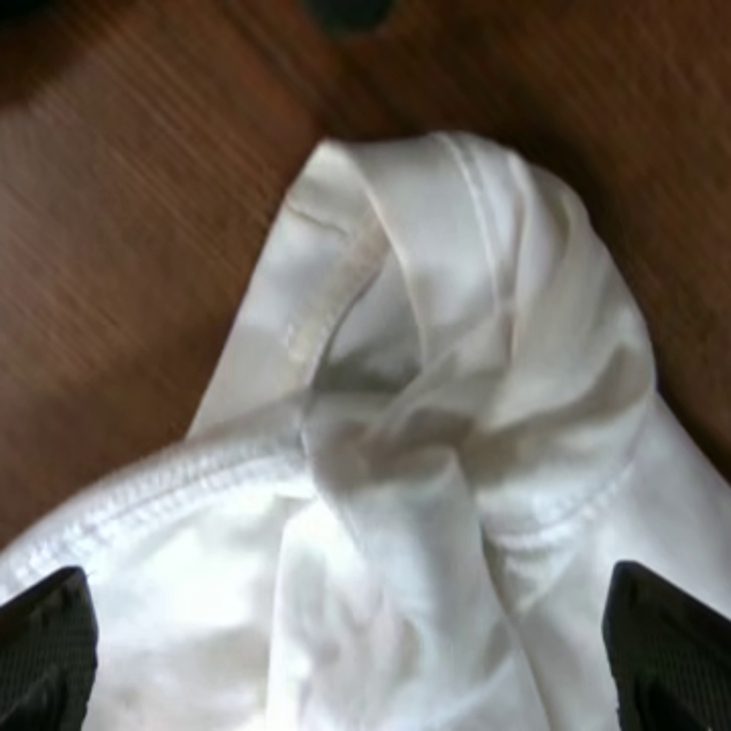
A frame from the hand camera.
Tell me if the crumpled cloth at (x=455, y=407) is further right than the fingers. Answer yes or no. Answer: yes
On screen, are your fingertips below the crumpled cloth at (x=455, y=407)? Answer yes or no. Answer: yes
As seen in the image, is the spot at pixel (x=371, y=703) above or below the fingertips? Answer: below
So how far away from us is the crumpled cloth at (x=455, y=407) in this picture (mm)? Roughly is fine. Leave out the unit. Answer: 143
